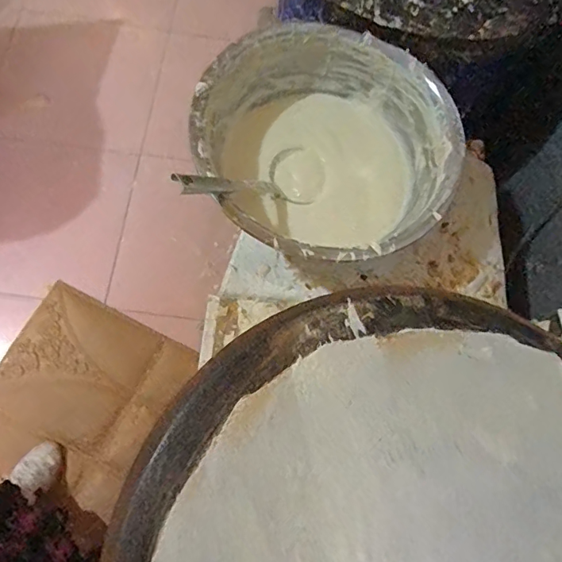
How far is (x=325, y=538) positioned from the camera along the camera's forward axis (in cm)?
40.2

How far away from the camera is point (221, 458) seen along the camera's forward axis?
41.8cm

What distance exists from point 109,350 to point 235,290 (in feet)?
2.321

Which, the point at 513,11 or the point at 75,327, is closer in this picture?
the point at 513,11

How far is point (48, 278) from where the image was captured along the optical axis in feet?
4.550

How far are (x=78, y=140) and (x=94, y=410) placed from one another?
95.0 cm

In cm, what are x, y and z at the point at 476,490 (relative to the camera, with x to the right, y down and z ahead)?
(17.4, 18.6, 42.3)

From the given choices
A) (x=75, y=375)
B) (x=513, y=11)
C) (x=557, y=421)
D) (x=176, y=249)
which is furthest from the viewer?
(x=176, y=249)

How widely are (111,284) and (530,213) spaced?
3.648 ft

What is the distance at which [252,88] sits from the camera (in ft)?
2.669

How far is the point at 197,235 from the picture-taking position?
1441mm

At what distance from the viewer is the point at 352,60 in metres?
0.808

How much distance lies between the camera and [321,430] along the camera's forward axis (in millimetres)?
431

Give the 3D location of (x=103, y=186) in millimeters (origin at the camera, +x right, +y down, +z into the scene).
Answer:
(-547, -292, 1471)

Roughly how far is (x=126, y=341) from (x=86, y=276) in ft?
0.775

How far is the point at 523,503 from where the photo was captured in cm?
42.4

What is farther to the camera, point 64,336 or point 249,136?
point 64,336

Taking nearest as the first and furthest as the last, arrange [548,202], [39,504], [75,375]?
[548,202] → [39,504] → [75,375]

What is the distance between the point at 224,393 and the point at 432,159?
0.553 m

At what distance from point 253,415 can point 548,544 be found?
0.913 feet

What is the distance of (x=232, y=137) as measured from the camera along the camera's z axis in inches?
33.34

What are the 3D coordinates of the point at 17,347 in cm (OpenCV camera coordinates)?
(-70.7, 17.7, 127.8)

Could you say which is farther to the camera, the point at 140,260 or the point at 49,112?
the point at 49,112
